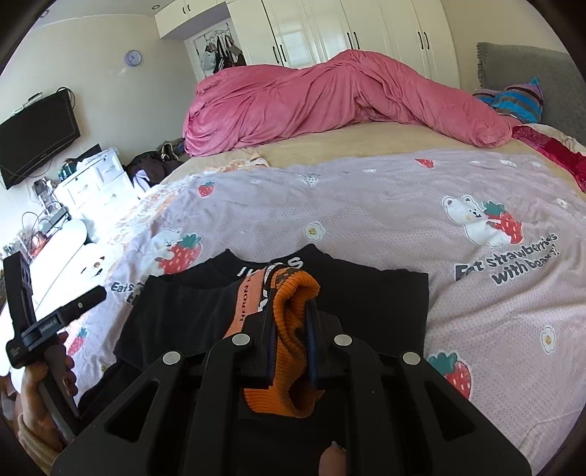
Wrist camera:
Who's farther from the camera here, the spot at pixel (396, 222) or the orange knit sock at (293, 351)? The spot at pixel (396, 222)
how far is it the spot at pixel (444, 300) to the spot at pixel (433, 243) 0.095 m
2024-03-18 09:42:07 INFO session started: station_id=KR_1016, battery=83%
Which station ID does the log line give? Station ID KR_1016
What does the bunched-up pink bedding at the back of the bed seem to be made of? It seems to be made of soft, crinkled fabric.
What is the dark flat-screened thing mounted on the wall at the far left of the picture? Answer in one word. Television
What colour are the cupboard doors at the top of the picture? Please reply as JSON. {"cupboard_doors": "white"}
